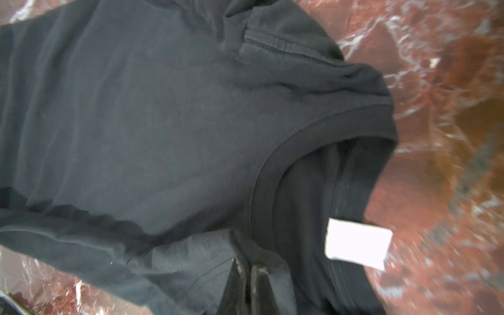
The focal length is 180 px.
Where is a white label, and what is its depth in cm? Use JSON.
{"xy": [357, 243], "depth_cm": 14.6}
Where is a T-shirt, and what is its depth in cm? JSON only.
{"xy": [195, 128], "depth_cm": 18.2}
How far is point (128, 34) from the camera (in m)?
0.207
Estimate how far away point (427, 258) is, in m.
0.134
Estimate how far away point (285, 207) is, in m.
0.161
